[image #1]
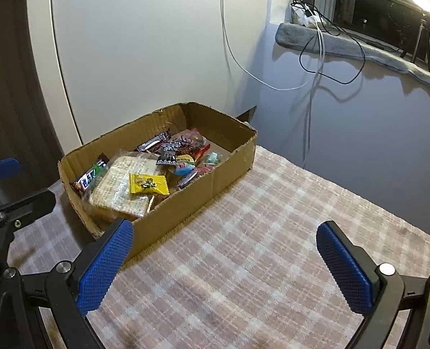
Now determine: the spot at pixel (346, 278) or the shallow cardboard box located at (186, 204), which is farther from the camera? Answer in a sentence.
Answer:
I think the shallow cardboard box located at (186, 204).
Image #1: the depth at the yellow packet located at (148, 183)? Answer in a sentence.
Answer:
That's 26.1 cm.
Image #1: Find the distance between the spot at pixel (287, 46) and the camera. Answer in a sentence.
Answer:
It's roughly 59.7 cm from the lens.
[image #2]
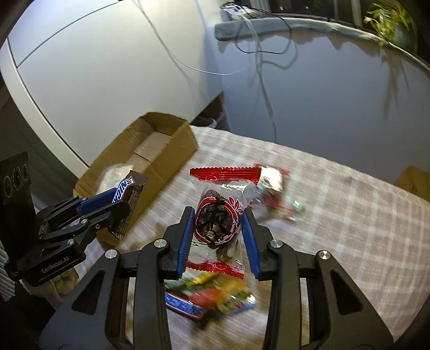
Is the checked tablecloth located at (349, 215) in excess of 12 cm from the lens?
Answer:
yes
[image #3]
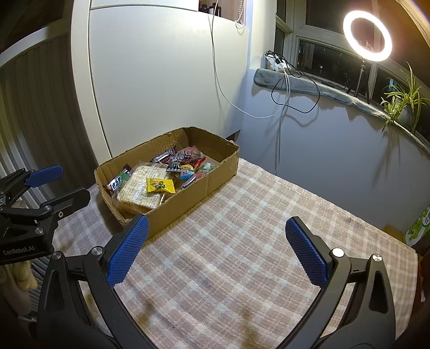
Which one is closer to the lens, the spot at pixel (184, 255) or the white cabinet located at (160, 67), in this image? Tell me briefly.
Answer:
Should be the spot at pixel (184, 255).
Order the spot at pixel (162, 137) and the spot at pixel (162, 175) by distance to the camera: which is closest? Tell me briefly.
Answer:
Closer: the spot at pixel (162, 175)
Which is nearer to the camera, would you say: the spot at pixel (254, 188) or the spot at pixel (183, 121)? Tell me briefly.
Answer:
Going with the spot at pixel (254, 188).
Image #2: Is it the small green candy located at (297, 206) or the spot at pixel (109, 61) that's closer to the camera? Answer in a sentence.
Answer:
It's the small green candy located at (297, 206).
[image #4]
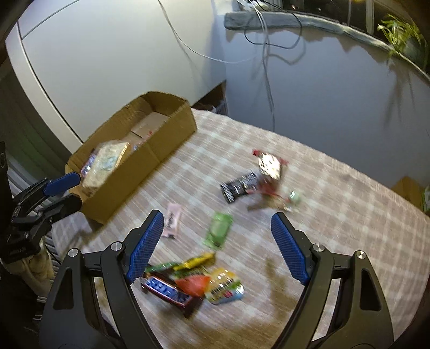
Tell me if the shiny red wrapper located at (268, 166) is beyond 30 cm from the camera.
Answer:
no
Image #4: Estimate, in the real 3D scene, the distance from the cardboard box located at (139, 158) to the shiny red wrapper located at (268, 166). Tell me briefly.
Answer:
Around 18.2 cm, point to point.
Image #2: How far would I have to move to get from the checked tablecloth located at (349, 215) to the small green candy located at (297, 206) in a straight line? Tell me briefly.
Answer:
approx 8.4 cm
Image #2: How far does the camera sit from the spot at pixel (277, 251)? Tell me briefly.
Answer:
7.1 cm.
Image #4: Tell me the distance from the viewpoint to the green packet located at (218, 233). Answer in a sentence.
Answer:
It's about 19.2 cm away.
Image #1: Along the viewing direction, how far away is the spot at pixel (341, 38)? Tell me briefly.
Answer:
Maybe 47.6 cm.
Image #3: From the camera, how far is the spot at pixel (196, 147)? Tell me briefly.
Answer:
42.9 cm, roughly.
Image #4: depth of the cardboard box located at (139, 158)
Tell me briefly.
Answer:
Roughly 22.8 cm from the viewpoint.
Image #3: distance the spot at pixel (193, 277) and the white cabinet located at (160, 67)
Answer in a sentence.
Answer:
I'd say 44.9 cm.
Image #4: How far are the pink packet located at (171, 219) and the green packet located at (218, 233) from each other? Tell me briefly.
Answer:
About 6.9 cm apart.
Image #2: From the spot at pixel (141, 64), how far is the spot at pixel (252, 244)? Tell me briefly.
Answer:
Around 50.3 cm.
